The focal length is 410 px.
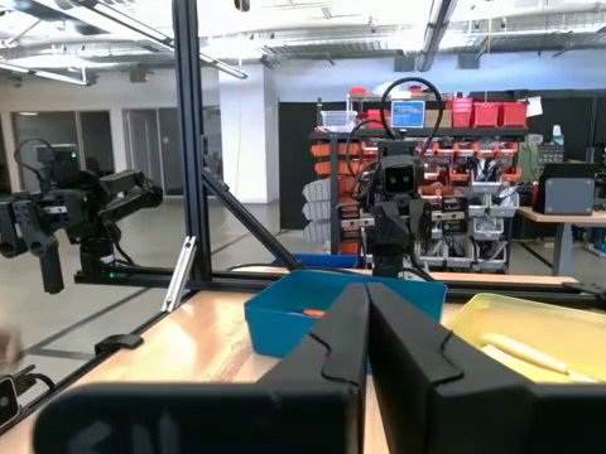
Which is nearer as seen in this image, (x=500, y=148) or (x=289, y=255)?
(x=289, y=255)

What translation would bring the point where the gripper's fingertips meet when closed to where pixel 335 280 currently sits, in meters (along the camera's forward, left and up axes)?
(0.597, -0.041, -0.074)

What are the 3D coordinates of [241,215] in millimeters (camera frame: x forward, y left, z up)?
(764, 112, 22)

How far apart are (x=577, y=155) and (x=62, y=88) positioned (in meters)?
6.25

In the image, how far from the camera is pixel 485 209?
2.12 m

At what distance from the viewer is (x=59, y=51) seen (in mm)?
4898

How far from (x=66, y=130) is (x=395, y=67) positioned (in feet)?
13.79

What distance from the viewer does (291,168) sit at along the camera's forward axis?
457.5cm

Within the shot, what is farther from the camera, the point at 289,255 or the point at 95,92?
the point at 95,92

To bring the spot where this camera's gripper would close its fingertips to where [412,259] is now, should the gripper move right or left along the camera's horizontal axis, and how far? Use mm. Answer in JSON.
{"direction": "right", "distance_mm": 185}

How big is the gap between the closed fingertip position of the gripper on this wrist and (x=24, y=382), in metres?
0.48

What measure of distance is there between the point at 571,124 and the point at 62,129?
20.120 ft

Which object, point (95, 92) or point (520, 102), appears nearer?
point (520, 102)

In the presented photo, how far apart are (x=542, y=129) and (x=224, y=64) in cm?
395.6

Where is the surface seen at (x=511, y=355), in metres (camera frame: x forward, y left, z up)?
(0.509, -0.272, -0.166)

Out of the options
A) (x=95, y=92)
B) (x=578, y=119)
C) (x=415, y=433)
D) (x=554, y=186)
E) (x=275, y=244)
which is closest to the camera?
(x=415, y=433)

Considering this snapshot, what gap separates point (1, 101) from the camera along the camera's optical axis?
16.890ft

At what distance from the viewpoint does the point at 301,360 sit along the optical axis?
0.06 meters

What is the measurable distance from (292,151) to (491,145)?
2.68 m

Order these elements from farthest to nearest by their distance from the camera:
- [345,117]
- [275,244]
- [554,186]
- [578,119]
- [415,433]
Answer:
1. [578,119]
2. [345,117]
3. [554,186]
4. [275,244]
5. [415,433]

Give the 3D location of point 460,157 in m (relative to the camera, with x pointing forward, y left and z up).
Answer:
(2.229, -0.884, 0.392)

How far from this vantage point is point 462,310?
20.59 inches

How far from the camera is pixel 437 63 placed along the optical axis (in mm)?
4994

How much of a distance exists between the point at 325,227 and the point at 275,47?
304.8 cm

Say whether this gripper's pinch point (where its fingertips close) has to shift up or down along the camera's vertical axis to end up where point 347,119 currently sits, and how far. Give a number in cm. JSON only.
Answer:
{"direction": "up", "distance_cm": 74.2}

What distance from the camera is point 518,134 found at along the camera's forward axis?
7.068ft

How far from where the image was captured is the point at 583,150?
4552mm
